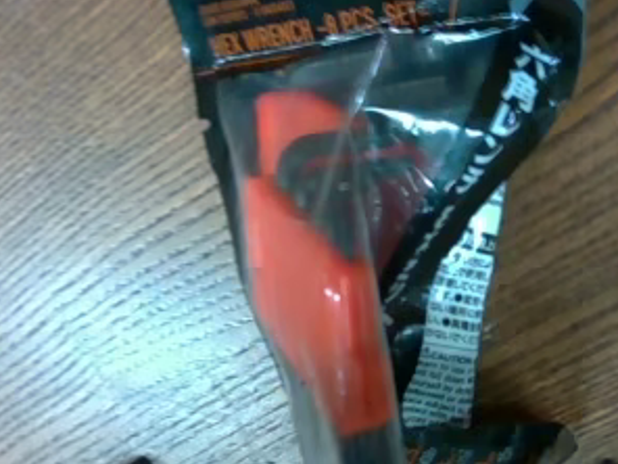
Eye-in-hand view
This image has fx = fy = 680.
1. How far off is the point at (101, 352) from whoever took this picture?
[A] 164 mm
[B] 88 mm
[C] 47 mm
[D] 306 mm
A
2. How far off is the point at (21, 289) from whoever took this picture?
[A] 172 mm
[B] 87 mm
[C] 44 mm
[D] 340 mm
A
3. How far off is the point at (21, 9) from whoever took this picture?
[A] 163 mm
[B] 255 mm
[C] 104 mm
A
4. How far off is the point at (491, 318) from whoever took this picture?
[A] 125 mm
[B] 34 mm
[C] 66 mm
A
5. How far off is the point at (481, 442) from whoever took this picture?
[A] 340 mm
[B] 597 mm
[C] 110 mm
[D] 194 mm
C
6. How far off is the point at (493, 352) from whoever took this picture?
[A] 59 mm
[B] 126 mm
[C] 268 mm
[D] 28 mm
B
7. What distance separates the point at (479, 17) from the camera?
[A] 99 mm
[B] 530 mm
[C] 303 mm
[D] 173 mm
A
